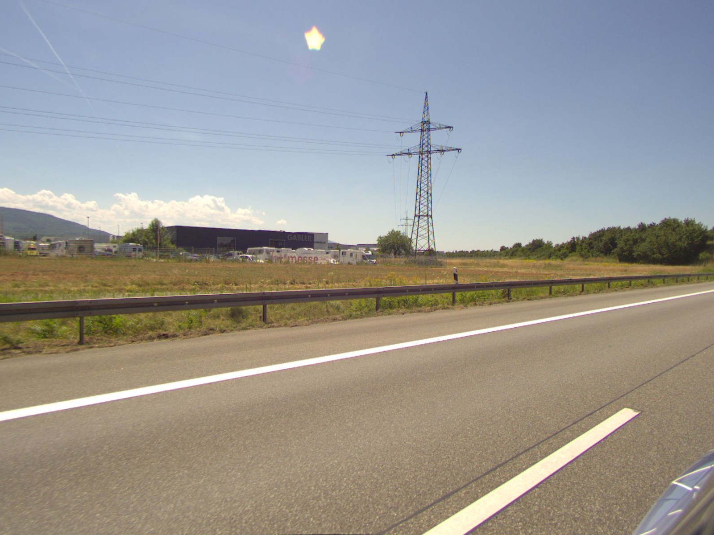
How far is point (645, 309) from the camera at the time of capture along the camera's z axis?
47.5 ft

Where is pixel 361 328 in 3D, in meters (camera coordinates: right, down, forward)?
(0.08, 1.31, 9.87)

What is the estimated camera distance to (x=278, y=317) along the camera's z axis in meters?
11.5

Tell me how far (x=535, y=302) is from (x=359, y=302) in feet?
21.7

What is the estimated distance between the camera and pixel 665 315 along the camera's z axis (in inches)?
511

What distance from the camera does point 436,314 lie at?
1278 cm

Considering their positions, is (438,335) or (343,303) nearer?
(438,335)

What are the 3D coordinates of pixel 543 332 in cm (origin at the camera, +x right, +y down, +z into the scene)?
(392, 131, 959)

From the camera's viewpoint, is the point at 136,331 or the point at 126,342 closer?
the point at 126,342

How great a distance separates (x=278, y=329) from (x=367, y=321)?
243 centimetres

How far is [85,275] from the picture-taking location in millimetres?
16364

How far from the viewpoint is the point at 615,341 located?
8651 mm

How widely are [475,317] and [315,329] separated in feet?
15.4

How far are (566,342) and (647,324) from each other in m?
3.91

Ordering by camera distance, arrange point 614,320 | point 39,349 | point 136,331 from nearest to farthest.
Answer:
point 39,349 → point 136,331 → point 614,320

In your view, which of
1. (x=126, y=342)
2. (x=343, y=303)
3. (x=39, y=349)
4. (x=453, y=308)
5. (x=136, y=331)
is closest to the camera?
(x=39, y=349)

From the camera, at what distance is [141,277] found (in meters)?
16.1

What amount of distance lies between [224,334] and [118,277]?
1053cm

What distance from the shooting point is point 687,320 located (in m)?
11.8

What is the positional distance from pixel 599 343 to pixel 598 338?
667 millimetres

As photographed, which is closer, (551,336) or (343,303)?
(551,336)

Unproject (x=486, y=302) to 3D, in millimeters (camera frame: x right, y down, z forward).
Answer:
(4635, 1224, 16291)

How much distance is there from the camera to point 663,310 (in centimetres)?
1461
